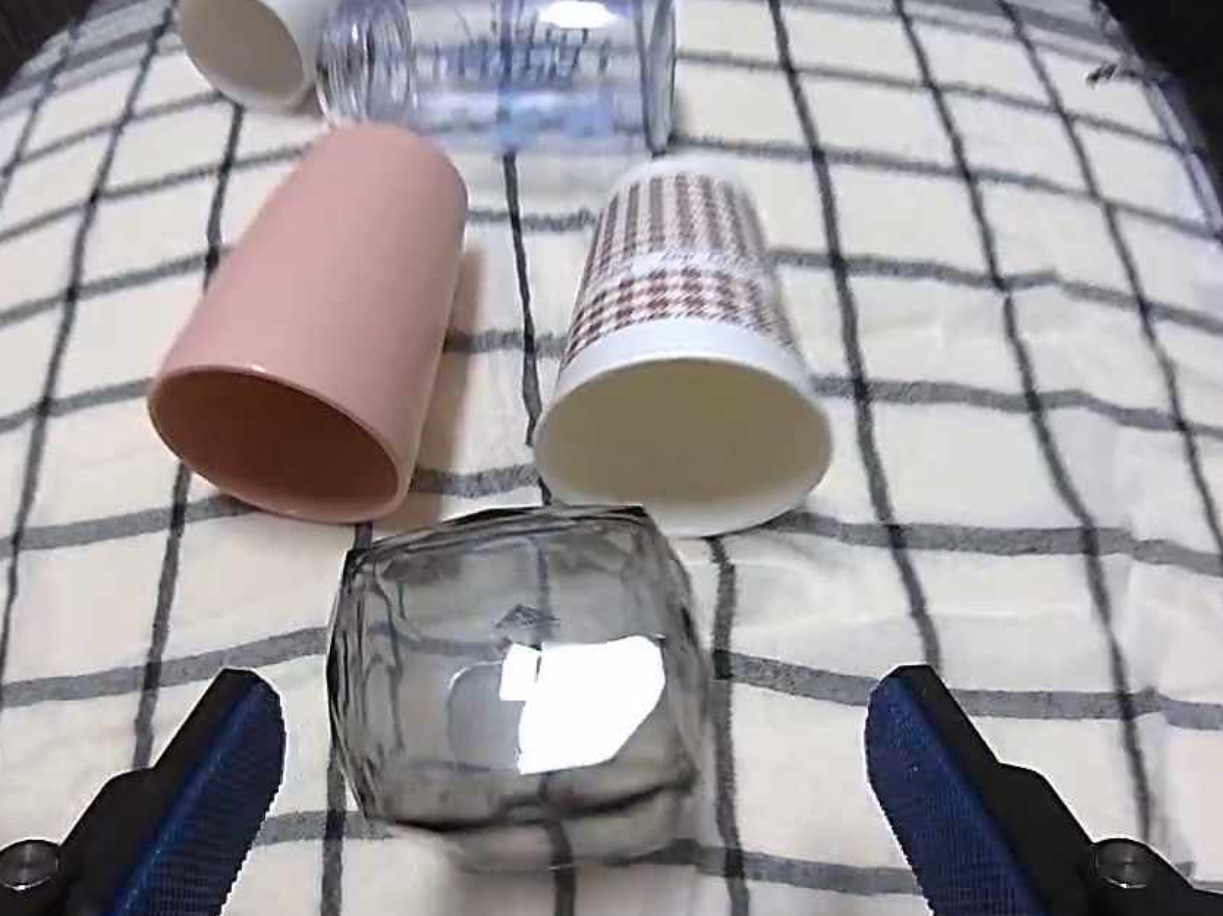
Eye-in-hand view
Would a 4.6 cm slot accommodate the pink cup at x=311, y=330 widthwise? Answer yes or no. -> no
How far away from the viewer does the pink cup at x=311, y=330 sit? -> roughly 21.3 cm
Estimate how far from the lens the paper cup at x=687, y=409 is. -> roughly 21.2 cm
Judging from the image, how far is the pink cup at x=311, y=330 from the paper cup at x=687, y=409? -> roughly 9.3 cm
